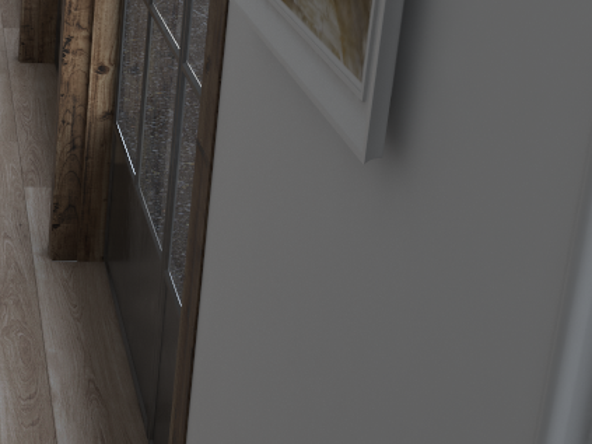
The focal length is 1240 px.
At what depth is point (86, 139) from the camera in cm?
324

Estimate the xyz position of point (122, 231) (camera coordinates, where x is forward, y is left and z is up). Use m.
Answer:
(3.09, 0.43, -0.03)

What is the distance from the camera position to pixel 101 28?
123 inches

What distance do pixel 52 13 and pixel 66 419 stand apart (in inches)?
99.5

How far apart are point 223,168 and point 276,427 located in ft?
1.05

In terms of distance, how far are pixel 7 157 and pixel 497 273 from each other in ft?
11.3

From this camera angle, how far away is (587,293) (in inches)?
24.4

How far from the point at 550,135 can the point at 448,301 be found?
165 mm

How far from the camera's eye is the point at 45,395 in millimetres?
2784

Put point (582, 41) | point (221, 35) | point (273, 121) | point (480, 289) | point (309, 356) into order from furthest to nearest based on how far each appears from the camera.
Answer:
point (221, 35), point (273, 121), point (309, 356), point (480, 289), point (582, 41)

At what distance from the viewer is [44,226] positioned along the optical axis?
3560 millimetres

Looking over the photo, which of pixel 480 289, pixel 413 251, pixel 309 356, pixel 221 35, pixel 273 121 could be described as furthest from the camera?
pixel 221 35

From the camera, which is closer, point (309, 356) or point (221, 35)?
point (309, 356)

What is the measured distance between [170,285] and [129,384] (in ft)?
1.69

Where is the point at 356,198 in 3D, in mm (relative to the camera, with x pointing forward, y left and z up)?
(951, -45, 18)

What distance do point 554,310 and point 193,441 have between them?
3.04 feet

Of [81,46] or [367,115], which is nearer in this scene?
[367,115]

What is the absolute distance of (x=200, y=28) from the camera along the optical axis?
7.18 feet

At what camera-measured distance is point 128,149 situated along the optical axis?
9.88 ft

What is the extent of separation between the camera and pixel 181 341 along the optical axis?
5.20 feet

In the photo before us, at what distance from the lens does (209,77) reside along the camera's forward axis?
1.43m

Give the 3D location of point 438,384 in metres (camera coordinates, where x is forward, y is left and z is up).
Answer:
(0.81, -0.09, -0.10)

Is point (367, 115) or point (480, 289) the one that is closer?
point (480, 289)
